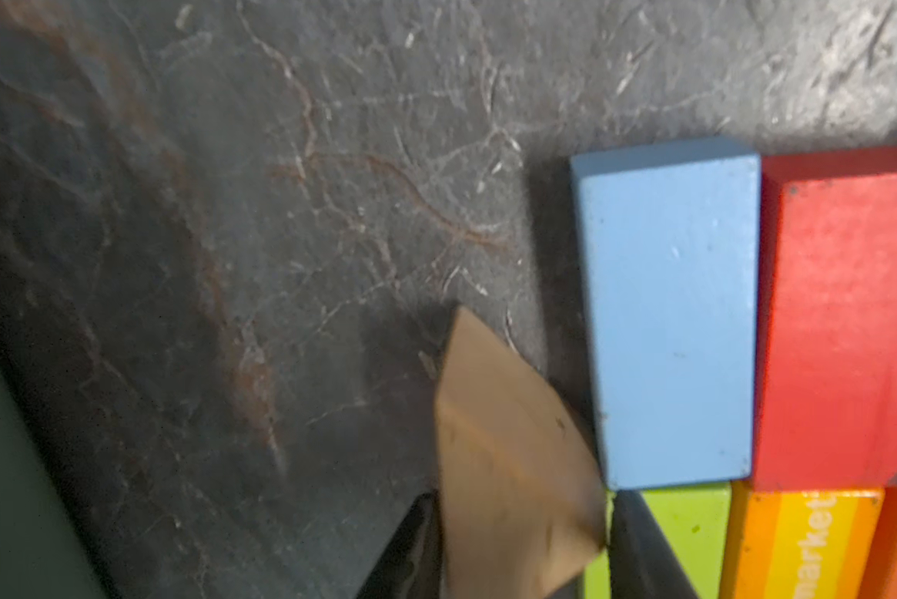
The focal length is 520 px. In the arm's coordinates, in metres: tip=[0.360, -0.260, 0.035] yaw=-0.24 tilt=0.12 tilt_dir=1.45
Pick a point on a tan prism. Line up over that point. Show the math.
Tan prism: at (498, 426)
Going straight down, the gripper lands at: (525, 526)
Offset right in the image ≈ -0.005 m
Offset up in the image ≈ 0.018 m
Image right, in the arm's axes = (cos(yaw), sin(yaw)) = (cos(-0.24), sin(-0.24)) = (0.971, -0.238)
Image up, in the arm's axes = (-sin(yaw), cos(yaw)) = (0.238, 0.971)
Move = offset right · image right + offset up · image up = -0.005 · (0.971, -0.238) + 0.018 · (0.238, 0.971) = (-0.001, 0.019) m
Target = tip + move = (0.360, -0.260) + (-0.001, 0.019) = (0.359, -0.241) m
Distance to move = √((-0.001)² + 0.019²) = 0.019 m
Already lined up (within 0.02 m)? 0.019 < 0.02, so yes
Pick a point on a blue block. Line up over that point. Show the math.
Blue block: at (666, 304)
Going straight down, the gripper lands at: (525, 526)
Offset right in the image ≈ 0.024 m
Offset up in the image ≈ 0.039 m
Image right, in the arm's axes = (cos(yaw), sin(yaw)) = (cos(-0.24), sin(-0.24)) = (0.971, -0.238)
Image up, in the arm's axes = (-sin(yaw), cos(yaw)) = (0.238, 0.971)
Move = offset right · image right + offset up · image up = 0.024 · (0.971, -0.238) + 0.039 · (0.238, 0.971) = (0.033, 0.032) m
Target = tip + move = (0.360, -0.260) + (0.033, 0.032) = (0.393, -0.228) m
Distance to move = √(0.033² + 0.032²) = 0.046 m
Already lined up (within 0.02 m)? 0.046 ≥ 0.02, so no
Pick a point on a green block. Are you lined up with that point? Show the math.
Green block: at (691, 530)
Going straight down, the gripper lands at: (525, 526)
Offset right in the image ≈ 0.034 m
Offset up in the image ≈ -0.009 m
Image right, in the arm's axes = (cos(yaw), sin(yaw)) = (cos(-0.24), sin(-0.24)) = (0.971, -0.238)
Image up, in the arm's axes = (-sin(yaw), cos(yaw)) = (0.238, 0.971)
Move = offset right · image right + offset up · image up = 0.034 · (0.971, -0.238) + (-0.009) · (0.238, 0.971) = (0.031, -0.017) m
Target = tip + move = (0.360, -0.260) + (0.031, -0.017) = (0.391, -0.277) m
Distance to move = √(0.031² + (-0.017)²) = 0.035 m
Lined up (within 0.02 m)? 0.035 ≥ 0.02, so no
